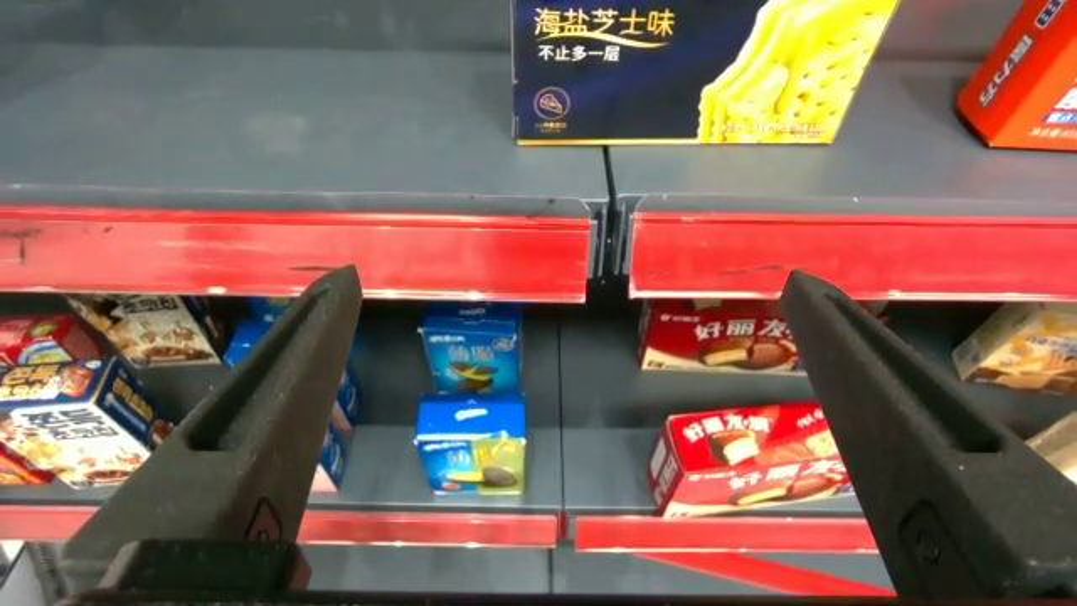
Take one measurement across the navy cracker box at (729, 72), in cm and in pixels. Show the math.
Physical span ≈ 15.7 cm
Endpoints: (514, 72), (862, 72)
Span in pixels = 862 - 514 = 348 px
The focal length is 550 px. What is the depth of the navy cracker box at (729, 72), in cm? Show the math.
Distance = focal length × physical span / span in pixels = 550 × 15.7 / 348 = 24.8 cm
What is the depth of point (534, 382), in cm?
65.3
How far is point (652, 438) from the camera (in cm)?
61.5
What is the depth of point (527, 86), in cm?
25.7
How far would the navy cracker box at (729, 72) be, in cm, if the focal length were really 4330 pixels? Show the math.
Distance = focal length × physical span / span in pixels = 4330 × 15.7 / 348 = 195.3 cm
